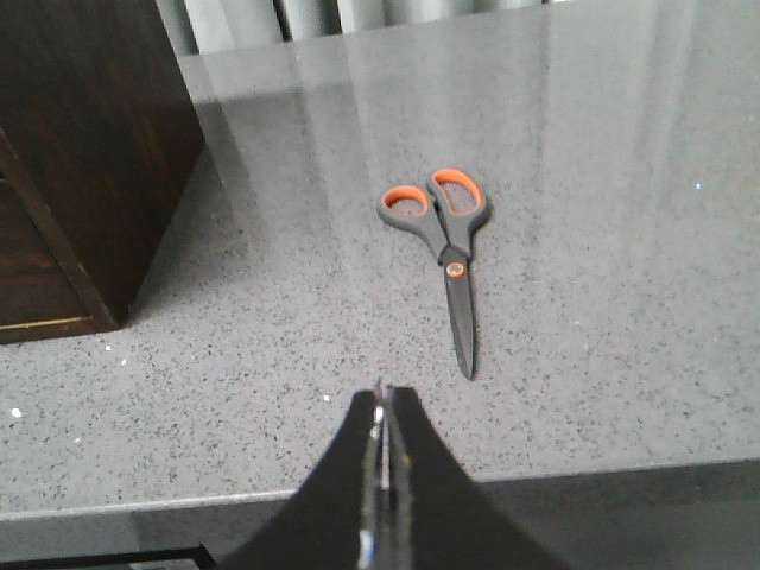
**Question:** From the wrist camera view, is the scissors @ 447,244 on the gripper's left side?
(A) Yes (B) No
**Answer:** B

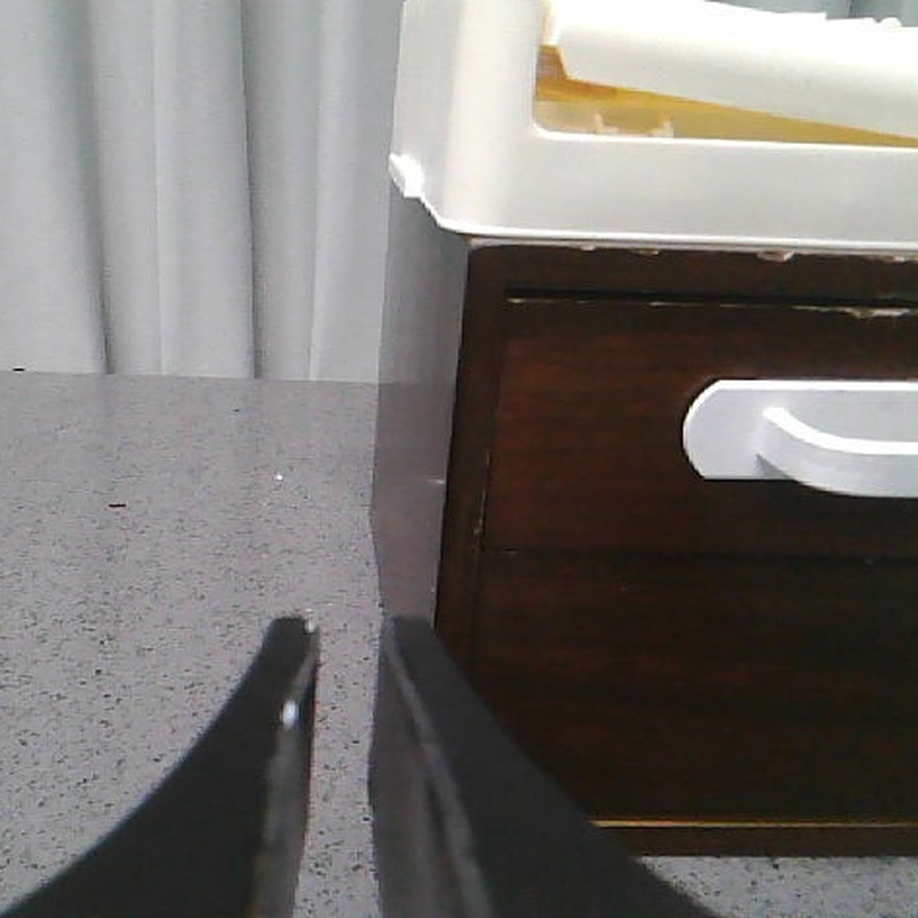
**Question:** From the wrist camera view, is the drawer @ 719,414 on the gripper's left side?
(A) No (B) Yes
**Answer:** A

